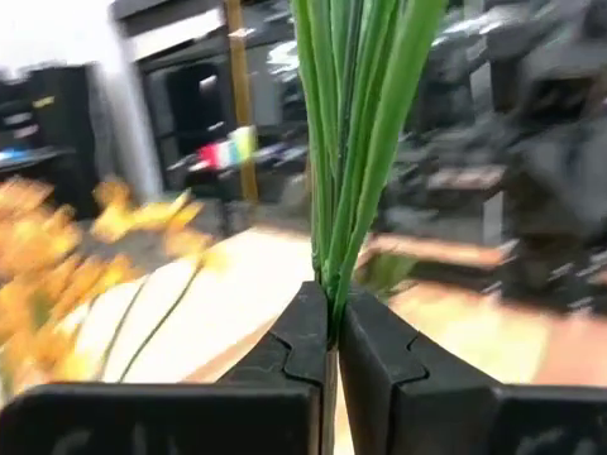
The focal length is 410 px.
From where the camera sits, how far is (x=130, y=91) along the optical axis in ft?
13.077

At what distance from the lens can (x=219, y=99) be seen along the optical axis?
12.666 feet

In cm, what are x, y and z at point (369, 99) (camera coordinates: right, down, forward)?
(1.4, -2.7, 8.6)

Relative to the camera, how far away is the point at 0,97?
2647mm

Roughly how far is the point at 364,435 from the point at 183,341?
28.6cm

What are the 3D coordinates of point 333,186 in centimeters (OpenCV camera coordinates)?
(0.7, -0.9, 9.3)

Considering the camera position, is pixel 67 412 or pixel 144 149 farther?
pixel 144 149

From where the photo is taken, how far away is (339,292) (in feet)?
0.311

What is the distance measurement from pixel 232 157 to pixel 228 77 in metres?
1.630

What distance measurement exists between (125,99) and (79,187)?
1.215 metres

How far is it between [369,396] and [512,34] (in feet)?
1.175

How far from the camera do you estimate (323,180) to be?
0.306ft

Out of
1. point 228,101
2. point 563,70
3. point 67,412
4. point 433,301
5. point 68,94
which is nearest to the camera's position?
point 67,412

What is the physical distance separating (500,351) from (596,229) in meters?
0.298

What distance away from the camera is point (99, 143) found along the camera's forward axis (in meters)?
3.360

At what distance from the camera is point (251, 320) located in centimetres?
35.6

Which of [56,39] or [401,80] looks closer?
[401,80]

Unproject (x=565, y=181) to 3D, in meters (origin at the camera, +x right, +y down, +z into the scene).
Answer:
(0.176, -0.031, 0.284)

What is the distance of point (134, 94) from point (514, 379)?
429.7 centimetres

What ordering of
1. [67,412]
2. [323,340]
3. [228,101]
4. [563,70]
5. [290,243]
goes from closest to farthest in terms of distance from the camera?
[67,412] < [323,340] < [563,70] < [290,243] < [228,101]

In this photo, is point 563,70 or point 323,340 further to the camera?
point 563,70

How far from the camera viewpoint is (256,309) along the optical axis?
0.374 m

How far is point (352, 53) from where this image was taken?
0.280 feet
